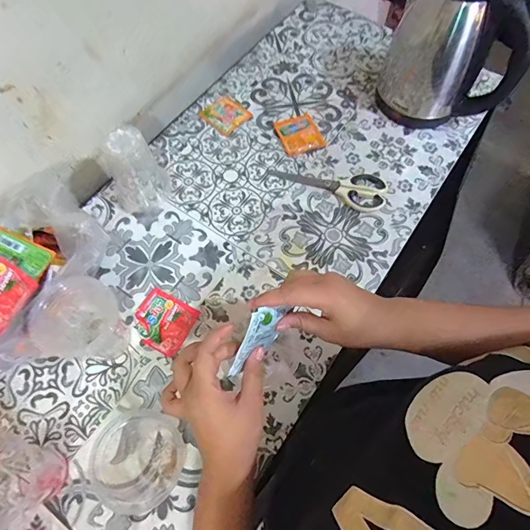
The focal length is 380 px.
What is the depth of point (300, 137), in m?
0.667
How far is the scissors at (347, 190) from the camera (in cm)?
63.4
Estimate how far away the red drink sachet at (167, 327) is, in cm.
53.2
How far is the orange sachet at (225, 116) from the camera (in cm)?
69.1
